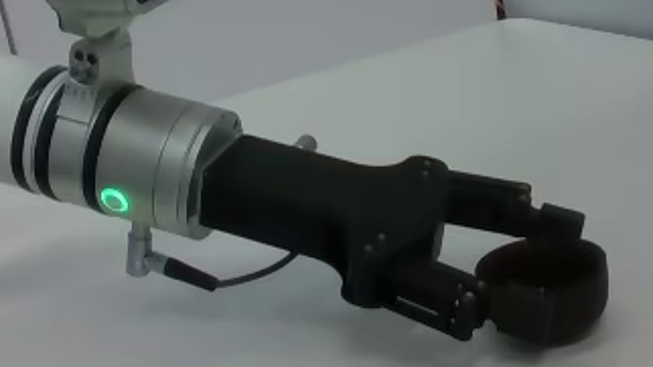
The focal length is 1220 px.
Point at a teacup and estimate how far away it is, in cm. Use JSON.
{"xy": [548, 288], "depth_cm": 47.1}
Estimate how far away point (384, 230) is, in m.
0.471
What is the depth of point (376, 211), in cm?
47.8
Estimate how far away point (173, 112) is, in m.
0.517
